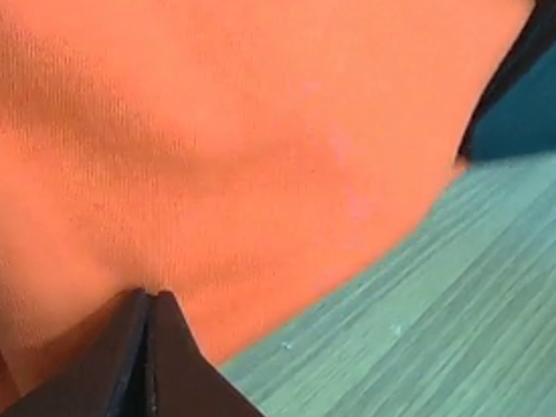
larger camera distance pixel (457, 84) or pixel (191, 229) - pixel (457, 84)
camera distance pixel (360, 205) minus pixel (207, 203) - 3.6 centimetres
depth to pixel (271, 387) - 19.2 centimetres
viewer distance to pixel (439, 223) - 23.9 centimetres
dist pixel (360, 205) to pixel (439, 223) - 5.9 centimetres
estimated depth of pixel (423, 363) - 24.2 centimetres
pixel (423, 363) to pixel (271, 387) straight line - 6.7 centimetres
